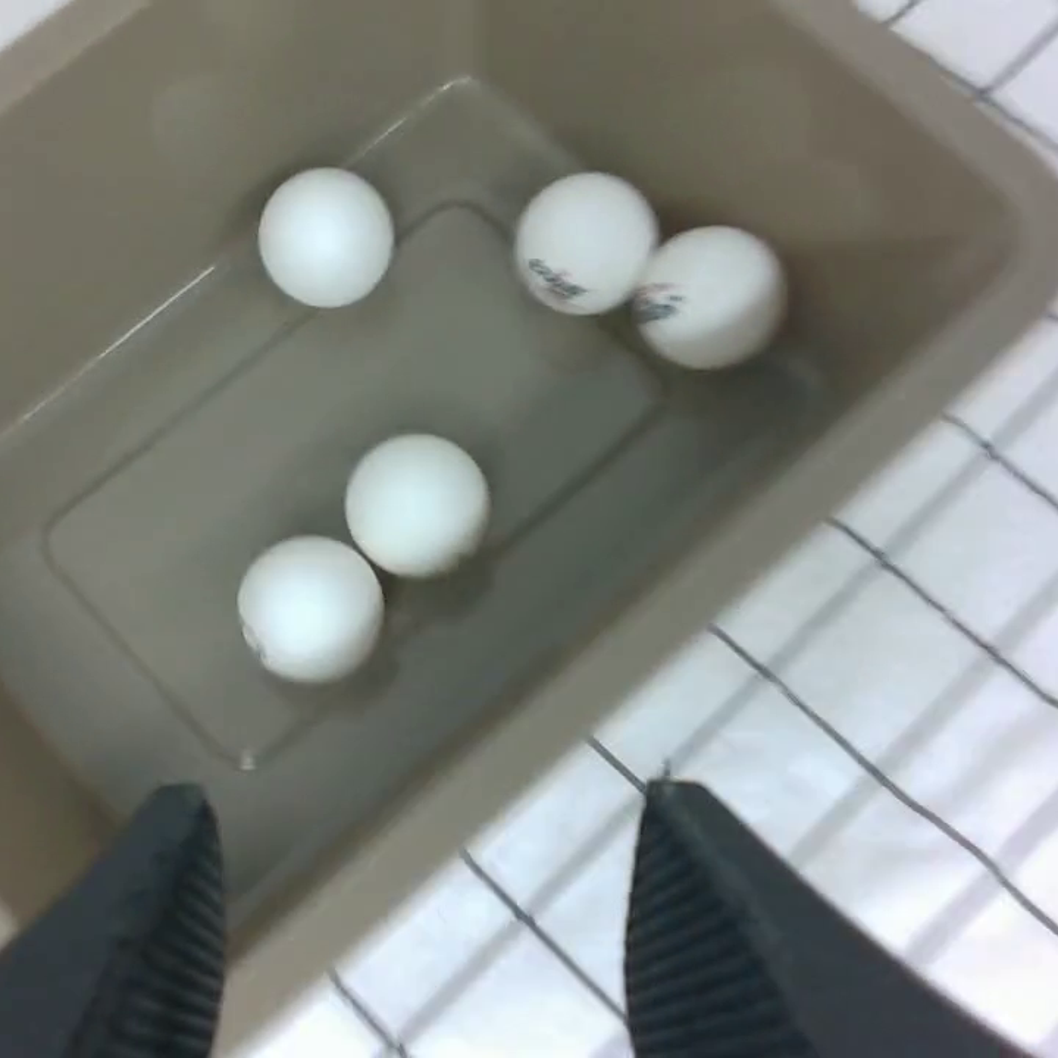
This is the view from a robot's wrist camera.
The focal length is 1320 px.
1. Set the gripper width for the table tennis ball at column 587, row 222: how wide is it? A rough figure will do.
4 centimetres
